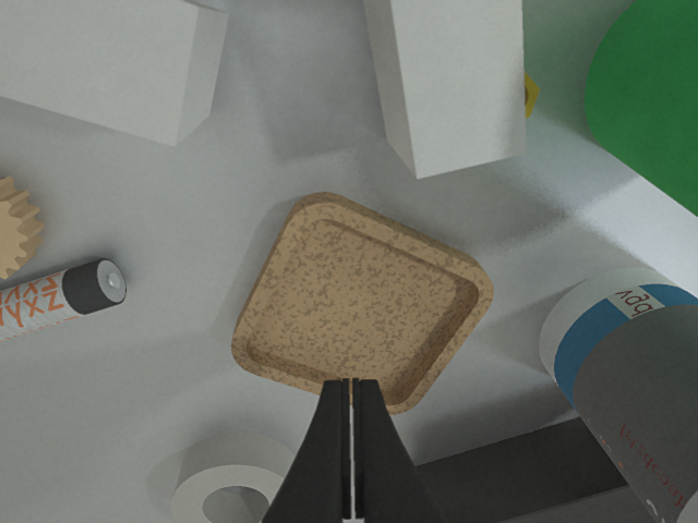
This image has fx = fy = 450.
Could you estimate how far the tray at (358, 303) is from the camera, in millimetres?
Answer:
Approximately 193 mm
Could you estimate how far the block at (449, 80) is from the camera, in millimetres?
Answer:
Approximately 112 mm
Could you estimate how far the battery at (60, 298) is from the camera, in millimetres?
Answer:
Approximately 162 mm
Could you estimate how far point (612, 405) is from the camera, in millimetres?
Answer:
Approximately 164 mm
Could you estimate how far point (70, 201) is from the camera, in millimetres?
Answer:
Approximately 165 mm
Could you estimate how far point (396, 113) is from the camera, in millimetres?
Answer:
Approximately 131 mm
